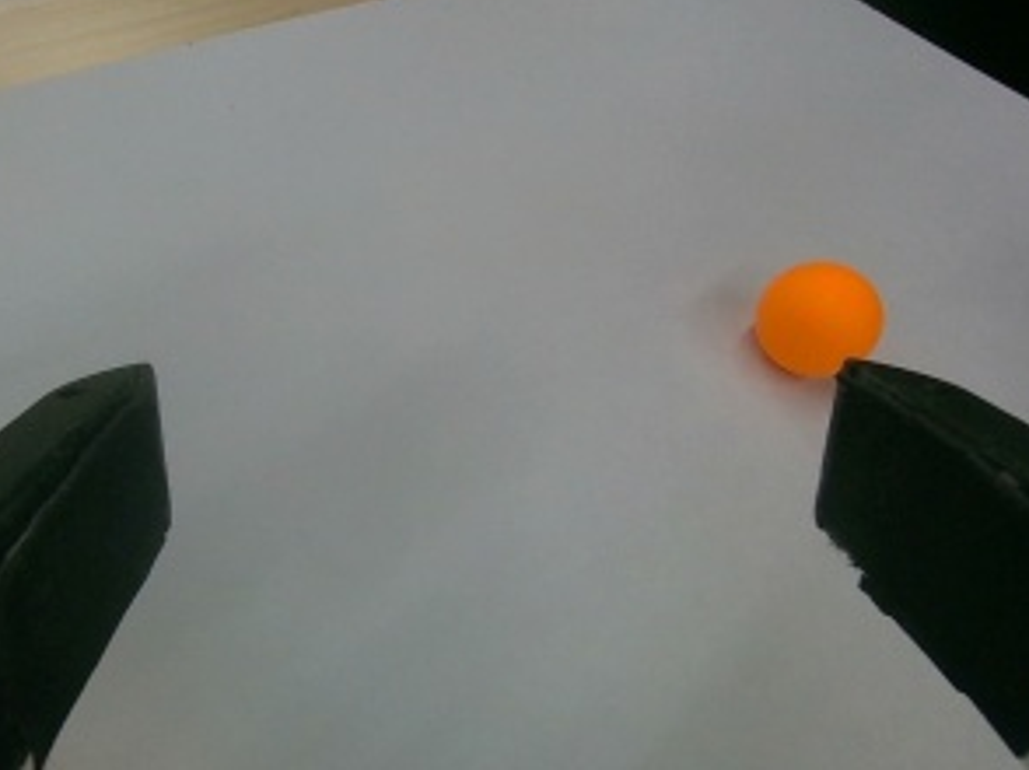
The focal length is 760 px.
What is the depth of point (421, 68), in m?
0.351
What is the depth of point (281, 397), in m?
0.233
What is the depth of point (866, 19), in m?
0.458
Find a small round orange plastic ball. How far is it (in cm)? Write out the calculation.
Position in the image: (820, 313)
Endpoints: (820, 264), (820, 376)
Size in pixels = 376 − 264 = 112 px
Real size ≈ 3.8 cm
Depth = focal length × real size / size in pixels = 760 × 3.8 / 112 = 25.8 cm
